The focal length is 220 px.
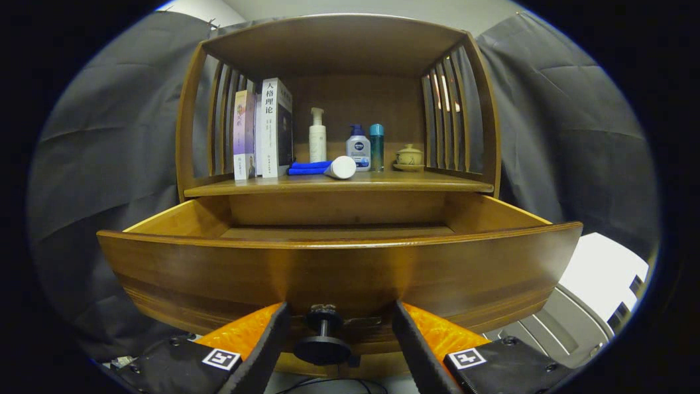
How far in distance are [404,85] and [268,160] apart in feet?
1.63

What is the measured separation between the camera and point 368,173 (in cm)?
46.4

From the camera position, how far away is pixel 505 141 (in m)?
0.81

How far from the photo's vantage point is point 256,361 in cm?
6.0

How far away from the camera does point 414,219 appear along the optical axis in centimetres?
45.7

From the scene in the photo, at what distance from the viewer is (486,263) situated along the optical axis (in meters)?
0.14

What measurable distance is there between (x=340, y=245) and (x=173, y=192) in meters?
0.90

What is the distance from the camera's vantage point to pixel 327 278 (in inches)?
5.09

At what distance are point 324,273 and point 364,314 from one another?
51 mm

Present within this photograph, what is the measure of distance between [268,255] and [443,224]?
0.41 m

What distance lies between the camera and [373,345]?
0.468 feet

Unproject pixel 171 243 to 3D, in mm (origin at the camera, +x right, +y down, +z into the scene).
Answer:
(-136, 36, 121)

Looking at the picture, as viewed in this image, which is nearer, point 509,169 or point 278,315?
point 278,315

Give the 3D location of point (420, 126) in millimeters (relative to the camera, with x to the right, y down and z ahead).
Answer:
(214, -252, 612)

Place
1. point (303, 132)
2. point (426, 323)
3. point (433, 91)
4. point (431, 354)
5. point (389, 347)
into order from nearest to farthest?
point (431, 354) → point (426, 323) → point (389, 347) → point (433, 91) → point (303, 132)

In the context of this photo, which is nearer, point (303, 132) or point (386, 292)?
point (386, 292)

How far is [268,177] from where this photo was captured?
433mm

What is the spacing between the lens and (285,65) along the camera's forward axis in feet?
1.60

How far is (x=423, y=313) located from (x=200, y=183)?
0.43 metres

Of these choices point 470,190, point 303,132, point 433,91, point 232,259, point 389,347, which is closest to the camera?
point 232,259

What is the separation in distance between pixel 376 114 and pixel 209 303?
64.4cm

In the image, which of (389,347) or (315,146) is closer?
(389,347)

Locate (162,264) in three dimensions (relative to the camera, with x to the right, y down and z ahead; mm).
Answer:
(-161, 60, 124)
